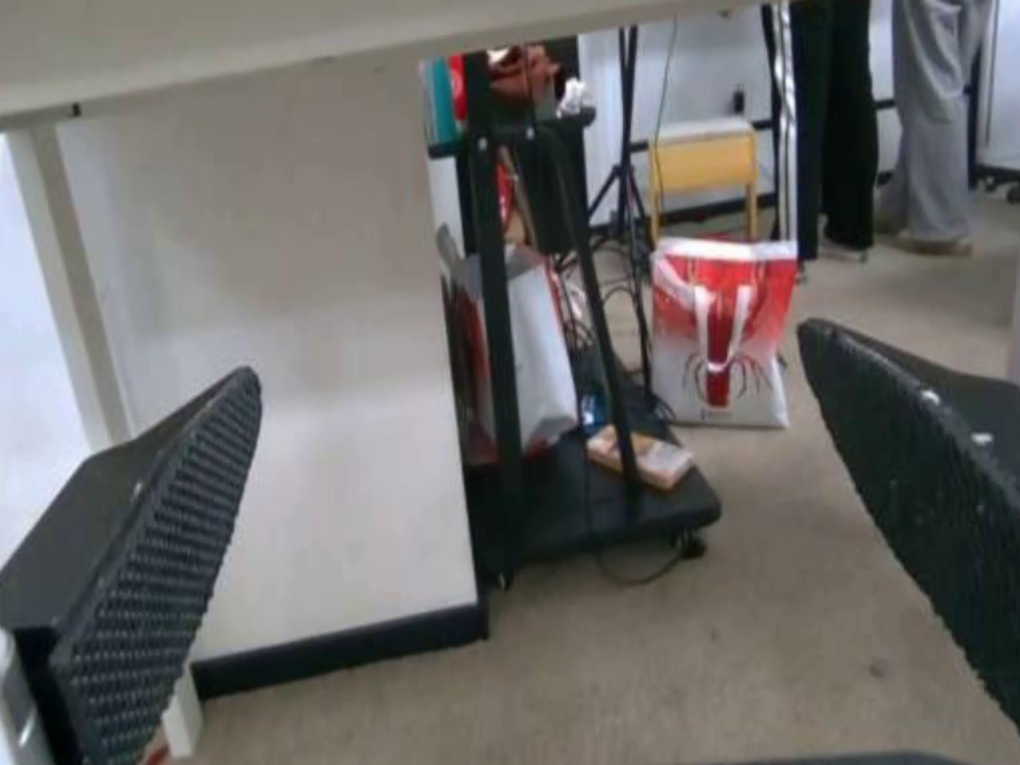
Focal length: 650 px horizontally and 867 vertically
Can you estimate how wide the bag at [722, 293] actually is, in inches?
10.3
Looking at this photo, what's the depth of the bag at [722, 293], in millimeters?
1385
